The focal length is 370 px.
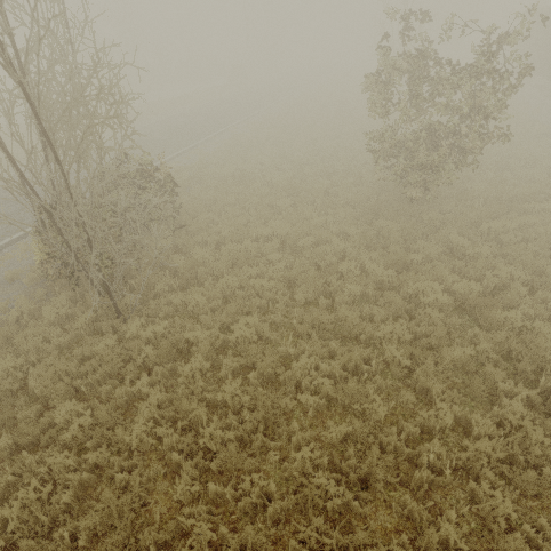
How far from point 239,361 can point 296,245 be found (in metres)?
5.14

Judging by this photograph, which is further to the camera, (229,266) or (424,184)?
(424,184)

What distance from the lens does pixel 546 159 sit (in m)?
15.7

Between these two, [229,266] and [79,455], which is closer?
[79,455]

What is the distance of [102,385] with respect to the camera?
7.19 m

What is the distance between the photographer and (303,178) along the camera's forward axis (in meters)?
16.3

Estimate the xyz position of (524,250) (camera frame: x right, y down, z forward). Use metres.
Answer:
(6.56, -0.63, 10.08)

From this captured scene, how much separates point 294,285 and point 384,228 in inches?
155

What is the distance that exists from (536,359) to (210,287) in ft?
23.7

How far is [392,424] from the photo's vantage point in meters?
6.32

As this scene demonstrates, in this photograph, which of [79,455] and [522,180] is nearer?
[79,455]

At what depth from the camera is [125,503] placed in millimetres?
4888

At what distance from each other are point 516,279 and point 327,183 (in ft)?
25.0

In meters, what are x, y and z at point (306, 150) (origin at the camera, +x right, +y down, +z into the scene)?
(1.55, -6.36, 19.09)

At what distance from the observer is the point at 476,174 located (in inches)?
591

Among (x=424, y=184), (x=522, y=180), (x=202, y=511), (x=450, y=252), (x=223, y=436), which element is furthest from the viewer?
(x=522, y=180)

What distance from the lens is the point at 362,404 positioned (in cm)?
650

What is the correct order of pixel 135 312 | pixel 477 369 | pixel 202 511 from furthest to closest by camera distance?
pixel 135 312 → pixel 477 369 → pixel 202 511

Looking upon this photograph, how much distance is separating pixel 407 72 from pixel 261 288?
9.05 metres

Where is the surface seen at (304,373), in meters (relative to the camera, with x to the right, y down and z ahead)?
(0.54, 1.88, 6.97)

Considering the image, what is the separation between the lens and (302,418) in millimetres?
6218

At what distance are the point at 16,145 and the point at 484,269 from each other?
27.8 m

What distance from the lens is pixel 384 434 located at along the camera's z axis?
19.8 feet
